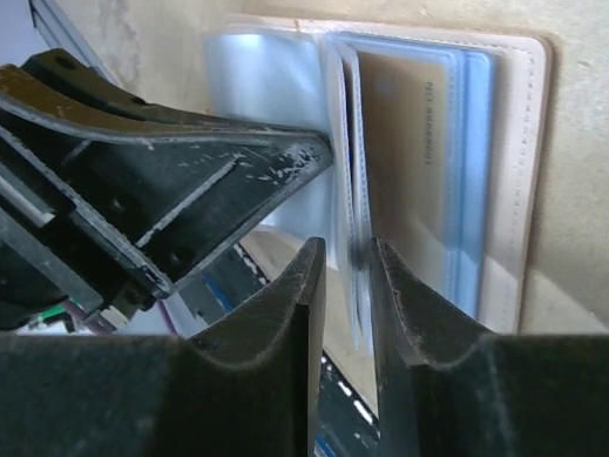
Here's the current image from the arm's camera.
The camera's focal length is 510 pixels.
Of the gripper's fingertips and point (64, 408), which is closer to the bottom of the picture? Point (64, 408)
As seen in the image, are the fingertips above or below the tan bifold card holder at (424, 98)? Below
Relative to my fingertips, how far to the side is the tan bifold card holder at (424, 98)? Right: 2.4 centimeters
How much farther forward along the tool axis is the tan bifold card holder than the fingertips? 4.1 centimeters
